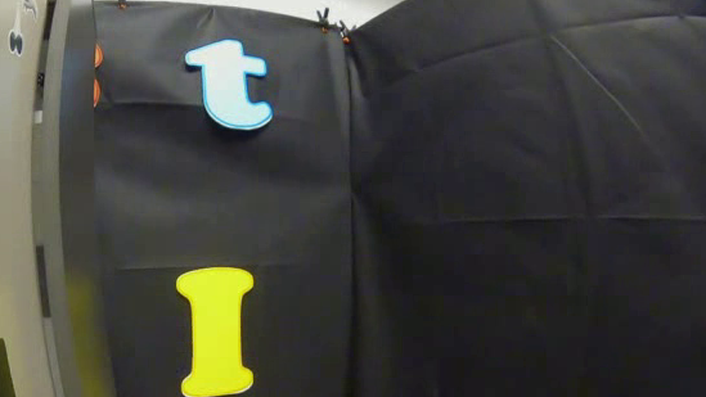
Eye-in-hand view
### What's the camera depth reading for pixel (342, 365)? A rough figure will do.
96 cm

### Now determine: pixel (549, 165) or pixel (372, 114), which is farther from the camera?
pixel (372, 114)

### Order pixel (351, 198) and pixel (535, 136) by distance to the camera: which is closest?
pixel (535, 136)

